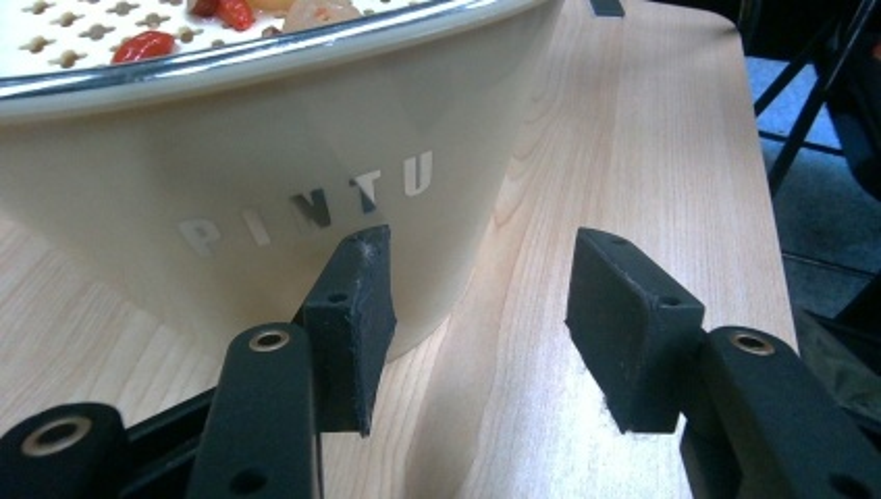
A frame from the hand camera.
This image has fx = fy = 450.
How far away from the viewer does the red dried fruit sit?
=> The red dried fruit sits about 103 millimeters away.
